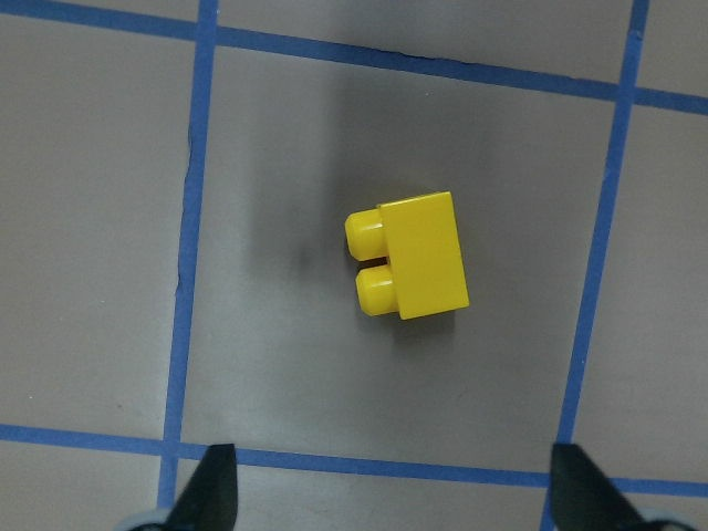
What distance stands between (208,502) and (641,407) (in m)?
0.32

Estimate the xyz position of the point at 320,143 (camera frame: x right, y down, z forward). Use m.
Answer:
(-0.024, -0.069, 0.295)

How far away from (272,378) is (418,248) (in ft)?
0.40

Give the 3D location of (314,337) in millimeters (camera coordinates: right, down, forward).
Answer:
(-29, 45, 314)

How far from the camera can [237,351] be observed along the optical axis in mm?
312

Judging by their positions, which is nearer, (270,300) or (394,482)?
(270,300)

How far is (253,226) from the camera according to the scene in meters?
0.30

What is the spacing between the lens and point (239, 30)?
0.919 feet

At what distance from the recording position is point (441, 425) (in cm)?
33.0

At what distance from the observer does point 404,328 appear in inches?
12.52

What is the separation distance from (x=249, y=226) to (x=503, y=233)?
15.1 centimetres

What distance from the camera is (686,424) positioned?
0.34 m

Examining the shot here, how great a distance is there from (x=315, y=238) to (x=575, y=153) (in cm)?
16.2

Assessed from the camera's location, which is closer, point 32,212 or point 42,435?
point 32,212

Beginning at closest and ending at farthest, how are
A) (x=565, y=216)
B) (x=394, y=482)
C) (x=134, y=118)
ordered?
(x=134, y=118) → (x=565, y=216) → (x=394, y=482)

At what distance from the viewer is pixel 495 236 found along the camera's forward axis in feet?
1.02

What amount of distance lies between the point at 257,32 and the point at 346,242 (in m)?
0.13

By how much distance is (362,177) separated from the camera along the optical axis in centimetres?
30.0

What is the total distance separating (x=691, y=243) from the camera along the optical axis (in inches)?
12.69

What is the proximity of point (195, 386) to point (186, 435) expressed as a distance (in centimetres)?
3.3

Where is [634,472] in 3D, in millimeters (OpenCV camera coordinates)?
(183, 141, 347)

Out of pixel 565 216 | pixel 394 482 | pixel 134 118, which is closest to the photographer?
pixel 134 118
